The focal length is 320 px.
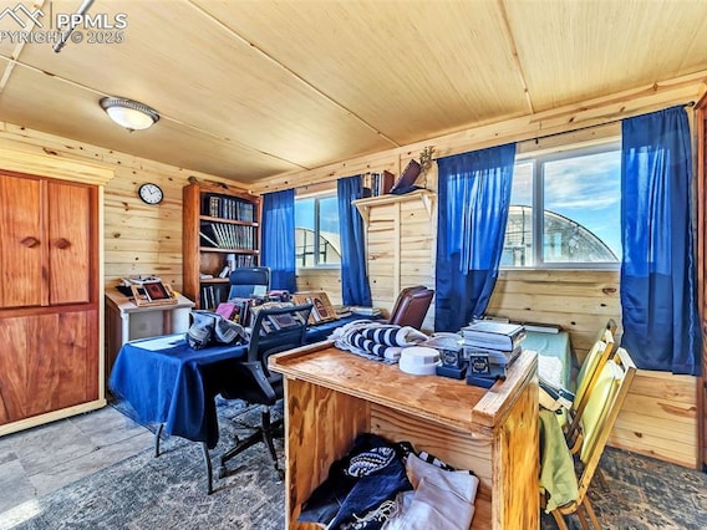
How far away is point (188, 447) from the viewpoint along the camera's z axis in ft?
7.30

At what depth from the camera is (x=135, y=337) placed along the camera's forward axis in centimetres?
317

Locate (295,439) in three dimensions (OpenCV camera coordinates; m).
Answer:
(-0.19, 0.59, 1.10)

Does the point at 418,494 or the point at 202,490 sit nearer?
the point at 418,494

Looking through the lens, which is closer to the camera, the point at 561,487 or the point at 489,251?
the point at 561,487

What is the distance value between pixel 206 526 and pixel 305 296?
1.85 meters

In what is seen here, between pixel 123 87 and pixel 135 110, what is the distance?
197 millimetres

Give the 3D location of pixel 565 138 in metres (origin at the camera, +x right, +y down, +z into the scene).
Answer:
(1.59, -0.94, 2.34)

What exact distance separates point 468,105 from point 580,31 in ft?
2.79

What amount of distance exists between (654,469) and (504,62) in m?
2.61

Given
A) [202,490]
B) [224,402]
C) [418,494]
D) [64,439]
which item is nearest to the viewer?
[418,494]

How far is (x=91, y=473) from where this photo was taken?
1980 millimetres

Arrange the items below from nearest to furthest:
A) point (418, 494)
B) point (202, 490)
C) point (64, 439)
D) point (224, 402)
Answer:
1. point (418, 494)
2. point (202, 490)
3. point (64, 439)
4. point (224, 402)

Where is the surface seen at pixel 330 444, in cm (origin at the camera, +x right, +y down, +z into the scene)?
(-8, 67, 122)

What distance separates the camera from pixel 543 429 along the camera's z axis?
3.69ft

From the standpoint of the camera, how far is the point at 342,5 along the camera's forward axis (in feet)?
4.94

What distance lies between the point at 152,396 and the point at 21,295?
4.90ft

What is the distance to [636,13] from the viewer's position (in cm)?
146

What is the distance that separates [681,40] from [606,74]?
352 mm

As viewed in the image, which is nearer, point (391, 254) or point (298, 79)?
point (298, 79)

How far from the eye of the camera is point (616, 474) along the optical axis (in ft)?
6.04

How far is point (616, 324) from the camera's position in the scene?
2.11 metres

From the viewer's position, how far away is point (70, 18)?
1.65 metres
